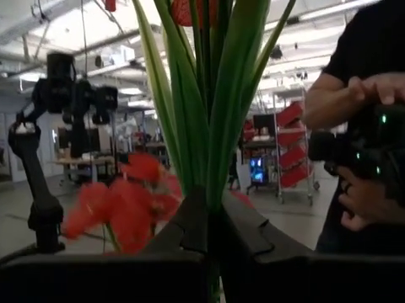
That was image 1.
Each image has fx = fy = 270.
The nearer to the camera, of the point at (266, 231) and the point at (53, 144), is the point at (266, 231).
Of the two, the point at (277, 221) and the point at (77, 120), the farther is the point at (277, 221).
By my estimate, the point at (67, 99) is 652 mm from the camera.
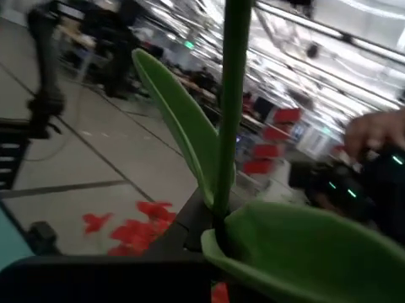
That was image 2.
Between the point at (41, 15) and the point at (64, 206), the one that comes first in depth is the point at (41, 15).
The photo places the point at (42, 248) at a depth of 468 mm.
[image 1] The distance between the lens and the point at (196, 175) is 102 mm.
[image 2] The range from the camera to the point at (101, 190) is 2401 mm.
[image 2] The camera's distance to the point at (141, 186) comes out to 2849 mm.
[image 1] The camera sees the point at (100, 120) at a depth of 687 mm.
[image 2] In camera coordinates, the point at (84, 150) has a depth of 2894 mm.
